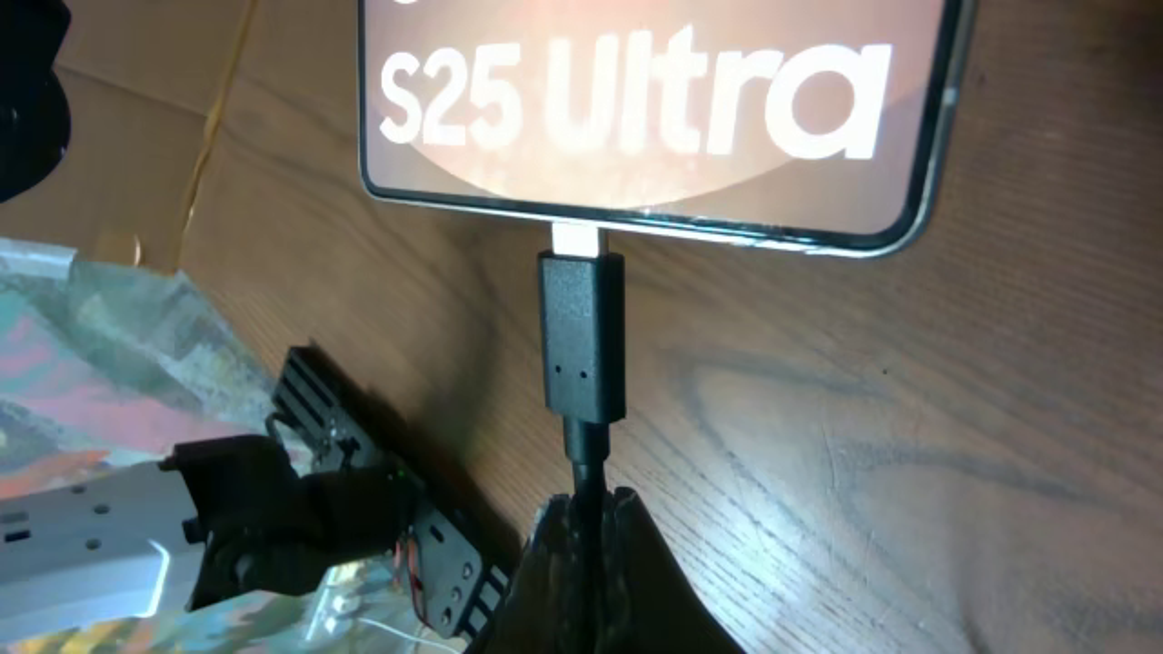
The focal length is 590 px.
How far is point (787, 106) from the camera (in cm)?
6.2
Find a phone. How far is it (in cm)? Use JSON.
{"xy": [729, 120], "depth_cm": 6.5}
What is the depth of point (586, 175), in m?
0.074
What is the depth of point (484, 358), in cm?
42.2
